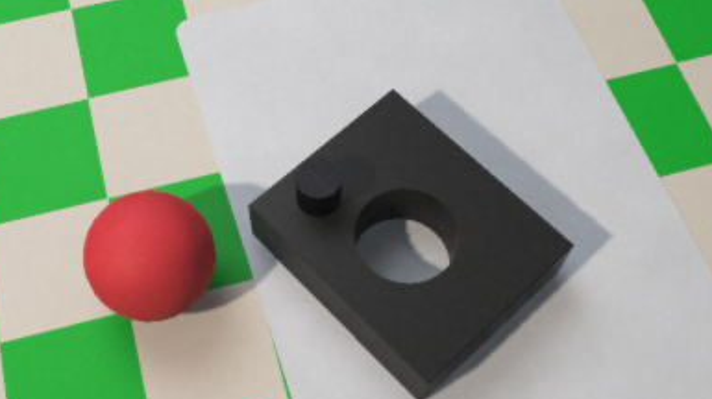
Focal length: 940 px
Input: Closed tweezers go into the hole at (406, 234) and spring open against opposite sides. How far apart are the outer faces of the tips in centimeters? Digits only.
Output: 4.5
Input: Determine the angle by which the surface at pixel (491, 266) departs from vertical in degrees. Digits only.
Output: 90
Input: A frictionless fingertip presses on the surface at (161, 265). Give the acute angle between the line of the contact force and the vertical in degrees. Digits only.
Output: 37
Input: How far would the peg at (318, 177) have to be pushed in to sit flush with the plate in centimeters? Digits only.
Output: 1.8
